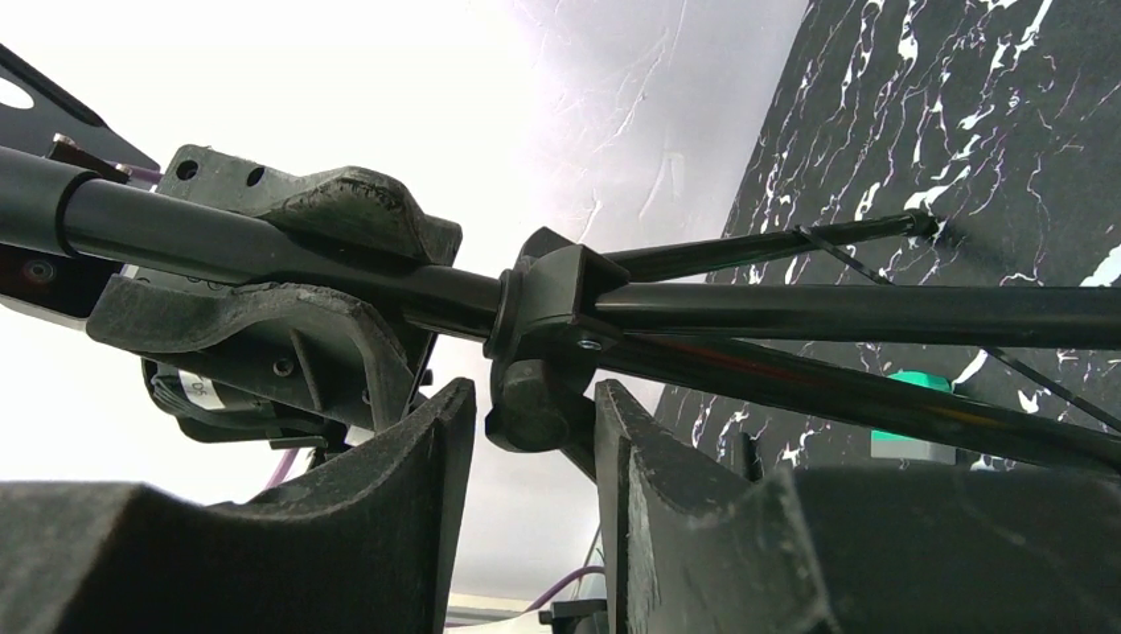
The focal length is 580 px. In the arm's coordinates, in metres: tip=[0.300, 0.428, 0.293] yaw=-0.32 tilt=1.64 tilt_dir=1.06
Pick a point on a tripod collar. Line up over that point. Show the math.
Tripod collar: at (549, 299)
Where the gripper would land: (531, 390)
Error right in the image ≈ 0.024 m
Error up in the image ≈ 0.006 m
Image right, in the arm's axes = (cos(yaw), sin(yaw)) = (cos(-0.32), sin(-0.32)) = (0.949, -0.315)
Image up, in the arm's axes = (-sin(yaw), cos(yaw)) = (0.315, 0.949)
Move = error right * image right + error up * image up = 0.024 * (0.949, -0.315) + 0.006 * (0.315, 0.949) = (0.025, -0.002) m
New position = tip + move = (0.300, 0.428) + (0.025, -0.002) = (0.325, 0.426) m
Length of the move = sqrt(0.025^2 + (-0.002)^2) = 0.025 m
Already lined up (within 0.02 m)? 0.025 >= 0.02, so no
